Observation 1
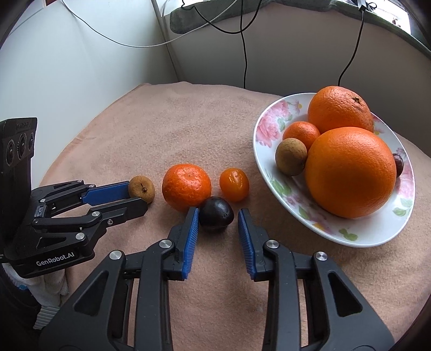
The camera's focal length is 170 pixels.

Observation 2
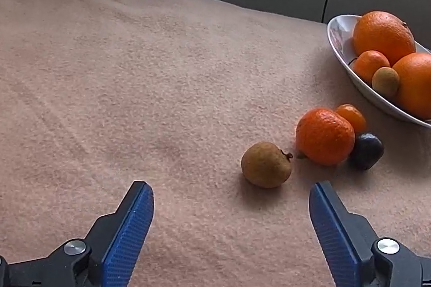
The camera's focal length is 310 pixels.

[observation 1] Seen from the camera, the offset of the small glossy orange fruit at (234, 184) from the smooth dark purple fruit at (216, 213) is 1.3 cm to the right, 1.9 cm up and 1.6 cm forward.
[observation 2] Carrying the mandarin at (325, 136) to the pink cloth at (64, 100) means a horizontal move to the left in the frame.
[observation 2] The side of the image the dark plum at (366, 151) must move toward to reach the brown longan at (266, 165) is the left.
